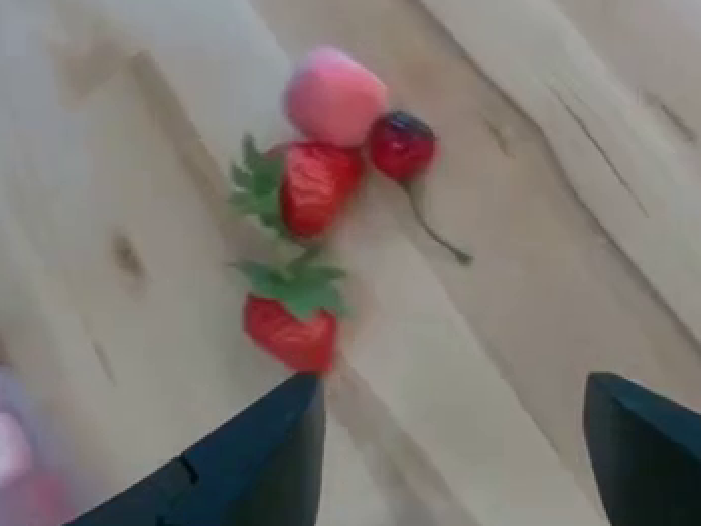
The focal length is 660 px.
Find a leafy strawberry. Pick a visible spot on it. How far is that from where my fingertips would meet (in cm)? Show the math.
Where the fingertips would meet: pixel (473, 398), depth ~ 10.9 cm
Leafy strawberry: pixel (299, 178), depth ~ 20.6 cm
Forward = object depth - fingertip depth = 20.6 - 10.9 = 9.7 cm
Right of the fingertips ~ -4.5 cm
Down from the fingertips ~ -5.2 cm
Total distance = sqrt(forward**2 + right**2 + down**2) = sqrt(9.7**2 + (-4.5)**2 + (-5.2)**2) = 11.9 cm
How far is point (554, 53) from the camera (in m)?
0.224
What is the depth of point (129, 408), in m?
0.237
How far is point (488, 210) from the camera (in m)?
0.221
